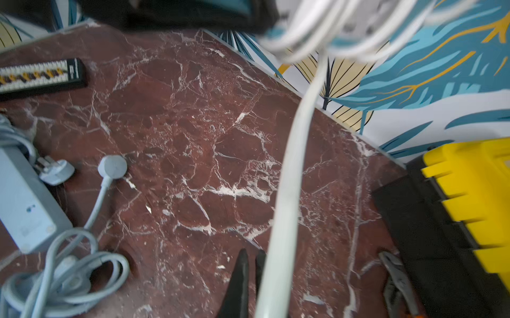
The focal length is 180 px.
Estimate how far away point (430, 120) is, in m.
0.37
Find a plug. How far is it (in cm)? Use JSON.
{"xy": [57, 171], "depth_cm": 26.9}
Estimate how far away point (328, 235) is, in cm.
31.8
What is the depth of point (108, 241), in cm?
26.2
